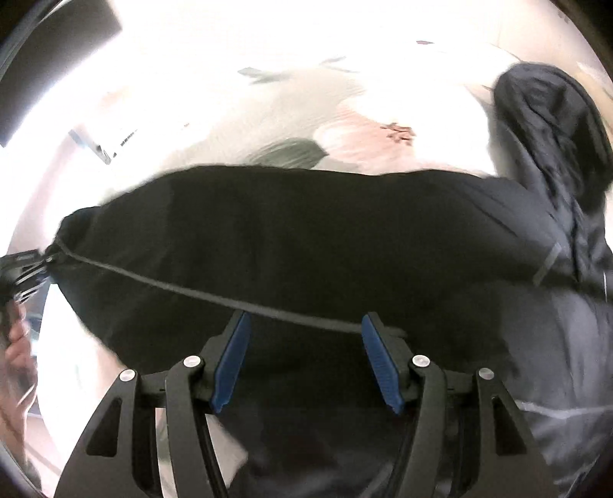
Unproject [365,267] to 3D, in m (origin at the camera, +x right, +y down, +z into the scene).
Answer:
(0.033, 0.007, 0.129)

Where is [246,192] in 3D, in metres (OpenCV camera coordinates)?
(-0.043, -0.046, 0.162)

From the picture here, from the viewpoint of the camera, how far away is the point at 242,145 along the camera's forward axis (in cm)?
20.1

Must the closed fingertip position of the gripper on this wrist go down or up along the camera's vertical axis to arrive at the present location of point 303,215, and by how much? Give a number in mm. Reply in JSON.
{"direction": "up", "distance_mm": 62}

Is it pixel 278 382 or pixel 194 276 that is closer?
pixel 278 382

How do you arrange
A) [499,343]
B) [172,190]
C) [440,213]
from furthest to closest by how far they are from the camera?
[172,190] > [440,213] > [499,343]

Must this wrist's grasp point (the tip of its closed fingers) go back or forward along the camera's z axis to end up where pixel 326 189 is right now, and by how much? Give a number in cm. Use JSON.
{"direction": "forward", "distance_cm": 2.6}

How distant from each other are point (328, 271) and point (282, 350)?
1.96 inches

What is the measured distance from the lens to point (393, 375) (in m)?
0.069

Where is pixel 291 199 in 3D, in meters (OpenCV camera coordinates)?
(-0.010, -0.037, 0.154)

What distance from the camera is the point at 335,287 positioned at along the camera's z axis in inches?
4.98

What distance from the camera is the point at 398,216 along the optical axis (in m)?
0.140

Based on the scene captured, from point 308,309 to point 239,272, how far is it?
1.87 inches

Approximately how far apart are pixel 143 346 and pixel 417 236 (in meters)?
0.192

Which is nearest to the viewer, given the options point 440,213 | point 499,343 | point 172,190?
point 499,343

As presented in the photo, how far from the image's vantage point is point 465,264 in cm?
12.1

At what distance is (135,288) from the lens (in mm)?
140

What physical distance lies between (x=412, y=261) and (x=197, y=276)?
0.132 metres

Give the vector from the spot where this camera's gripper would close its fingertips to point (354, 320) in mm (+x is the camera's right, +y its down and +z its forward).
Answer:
(24, -3, -12)

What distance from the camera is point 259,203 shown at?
15.6cm

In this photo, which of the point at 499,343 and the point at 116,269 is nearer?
the point at 499,343

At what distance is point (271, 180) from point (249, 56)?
332mm

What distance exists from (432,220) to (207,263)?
14.7 centimetres

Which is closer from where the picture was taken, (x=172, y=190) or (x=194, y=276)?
(x=194, y=276)

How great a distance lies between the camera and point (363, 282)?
0.413ft

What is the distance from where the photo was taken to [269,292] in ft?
0.424

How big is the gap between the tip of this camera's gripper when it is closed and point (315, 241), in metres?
0.046
